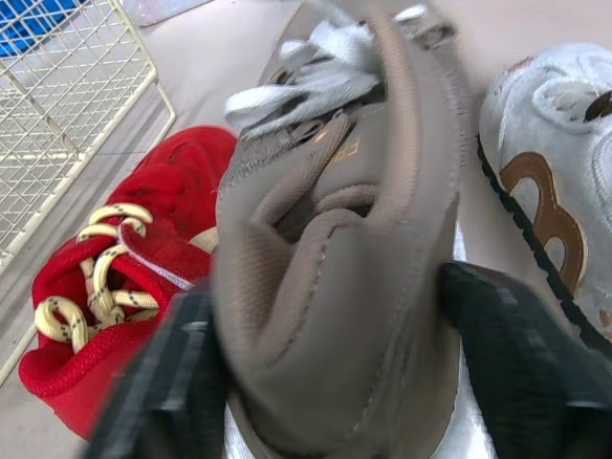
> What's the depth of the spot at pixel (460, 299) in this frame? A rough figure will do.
8 centimetres
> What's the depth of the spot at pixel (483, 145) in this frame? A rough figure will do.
19 centimetres
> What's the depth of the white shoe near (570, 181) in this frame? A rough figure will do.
14 centimetres
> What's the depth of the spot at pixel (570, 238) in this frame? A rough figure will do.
14 centimetres
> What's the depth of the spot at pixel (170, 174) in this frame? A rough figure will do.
19 centimetres
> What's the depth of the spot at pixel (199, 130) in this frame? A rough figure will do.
22 centimetres
